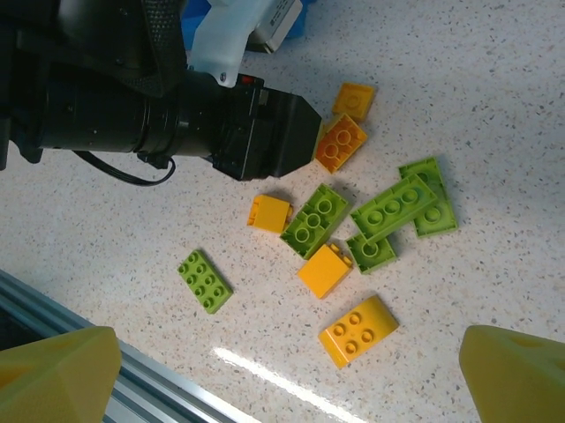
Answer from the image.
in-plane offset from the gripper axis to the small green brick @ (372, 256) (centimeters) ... right: 7.0 / down: 8.2
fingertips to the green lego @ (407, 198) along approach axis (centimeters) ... 18.9
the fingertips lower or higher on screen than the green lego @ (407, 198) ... lower
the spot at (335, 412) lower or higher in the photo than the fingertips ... lower
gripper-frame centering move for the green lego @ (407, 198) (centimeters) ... right: 9.8 / down: 4.0
